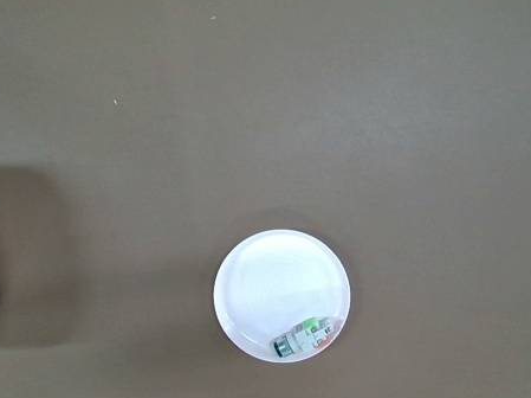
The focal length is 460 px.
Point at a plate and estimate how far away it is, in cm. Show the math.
Location: (279, 278)
Edges: (214, 296), (349, 296)
Apparent size = 349 - 214 = 135 px
Real size ≈ 18.4 cm
Depth = focal length × real size / apparent size = 460 × 18.4 / 135 = 62.7 cm
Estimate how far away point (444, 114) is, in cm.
59.3
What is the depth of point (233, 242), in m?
0.627
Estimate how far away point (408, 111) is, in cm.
59.4
